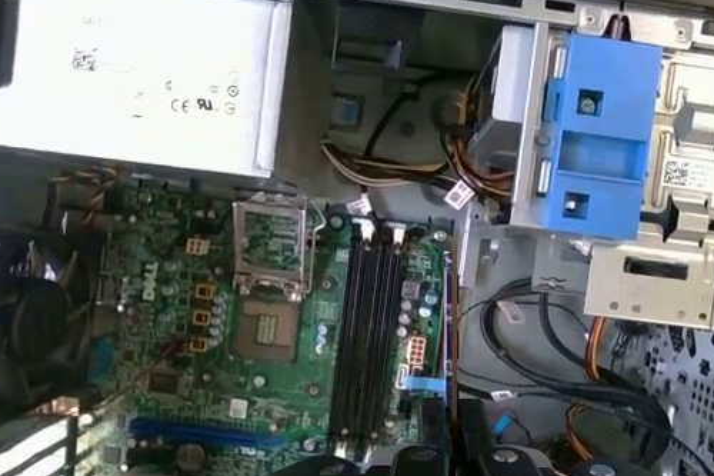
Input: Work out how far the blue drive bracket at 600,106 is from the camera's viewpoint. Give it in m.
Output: 0.235 metres, roughly.
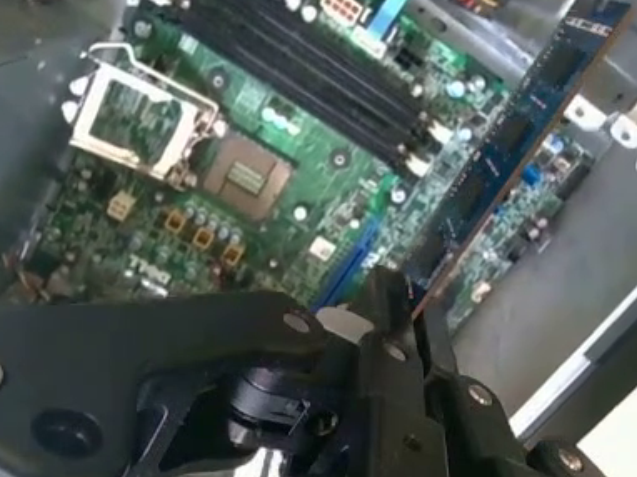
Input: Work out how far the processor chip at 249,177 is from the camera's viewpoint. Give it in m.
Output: 0.370 metres, roughly.
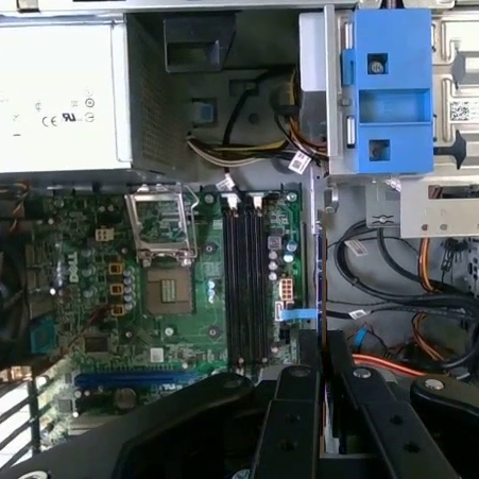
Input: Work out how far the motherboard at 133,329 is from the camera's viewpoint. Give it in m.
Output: 0.372 metres, roughly.
